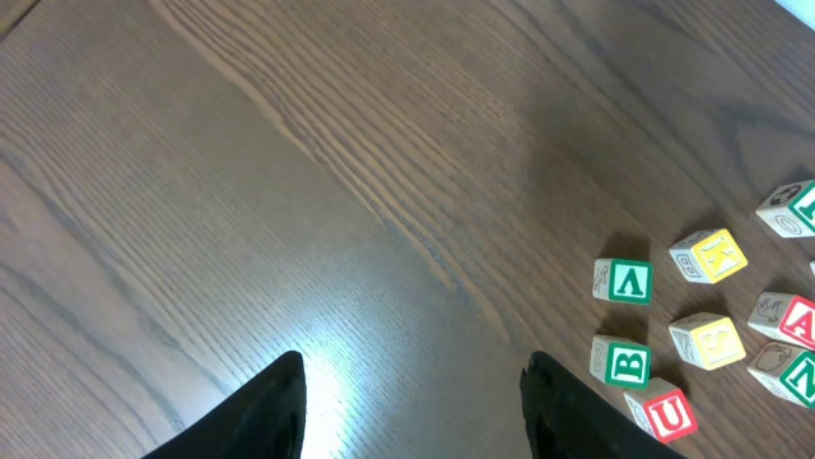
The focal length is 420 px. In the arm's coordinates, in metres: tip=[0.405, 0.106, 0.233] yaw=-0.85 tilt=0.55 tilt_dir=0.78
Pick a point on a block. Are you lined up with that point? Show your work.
Block: at (708, 256)
Spot straight below the gripper: (419, 301)
Offset right in the picture ≈ 0.207 m
Offset up in the picture ≈ 0.038 m
Picture right, in the arm's axes = (cos(yaw), sin(yaw)) = (cos(-0.85), sin(-0.85)) = (0.660, -0.751)
Picture up, in the arm's axes = (-sin(yaw), cos(yaw)) = (0.751, 0.660)
Move = offset right * picture right + offset up * picture up = 0.207 * (0.660, -0.751) + 0.038 * (0.751, 0.660) = (0.165, -0.130) m
Goal = tip + move = (0.405, 0.106) + (0.165, -0.130) = (0.570, -0.024) m
Distance to move = sqrt(0.165^2 + (-0.130)^2) = 0.210 m
Lined up (within 0.02 m)? 0.210 >= 0.02, so no
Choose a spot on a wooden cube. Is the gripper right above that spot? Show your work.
Wooden cube: at (782, 318)
Spot straight below the gripper: (419, 301)
Offset right in the picture ≈ 0.256 m
Offset up in the picture ≈ -0.005 m
Picture right, in the arm's axes = (cos(yaw), sin(yaw)) = (cos(-0.85), sin(-0.85)) = (0.660, -0.751)
Picture up, in the arm's axes = (-sin(yaw), cos(yaw)) = (0.751, 0.660)
Move = offset right * picture right + offset up * picture up = 0.256 * (0.660, -0.751) + (-0.005) * (0.751, 0.660) = (0.165, -0.196) m
Goal = tip + move = (0.405, 0.106) + (0.165, -0.196) = (0.570, -0.090) m
Distance to move = sqrt(0.165^2 + (-0.196)^2) = 0.256 m
Lined up (within 0.02 m)? 0.256 >= 0.02, so no
